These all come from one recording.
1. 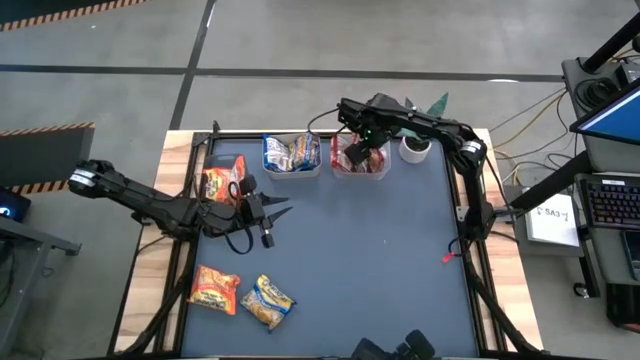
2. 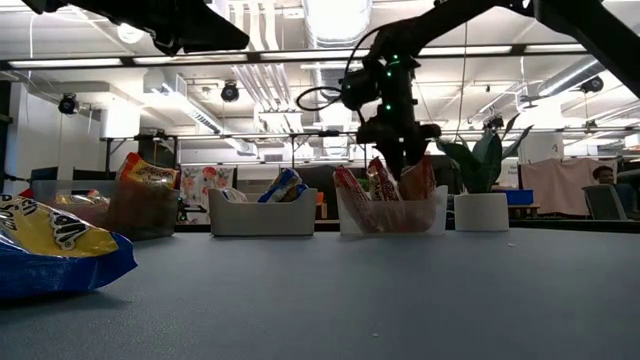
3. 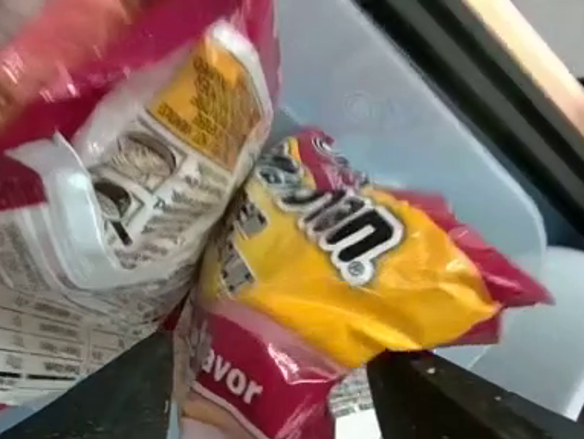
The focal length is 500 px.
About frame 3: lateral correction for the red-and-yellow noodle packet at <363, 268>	right: 1.3 cm
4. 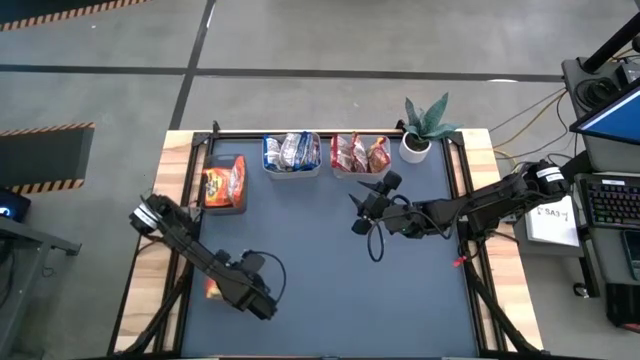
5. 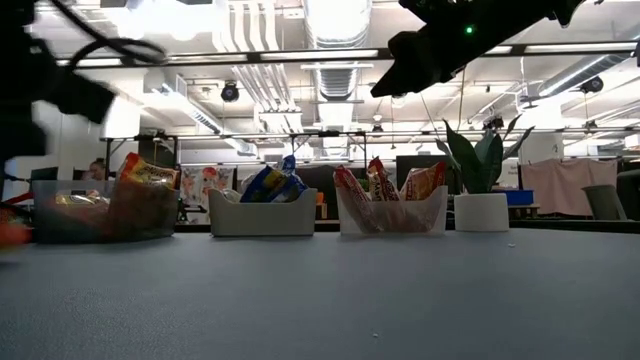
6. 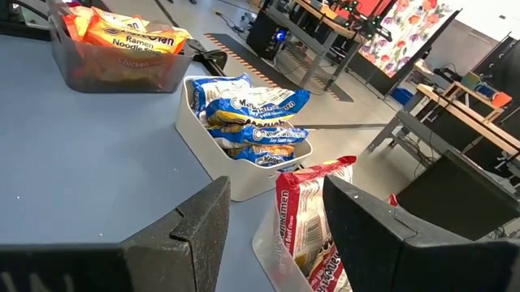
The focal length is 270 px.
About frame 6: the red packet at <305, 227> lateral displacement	right: 3.9 cm
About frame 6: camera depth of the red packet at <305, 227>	27.9 cm
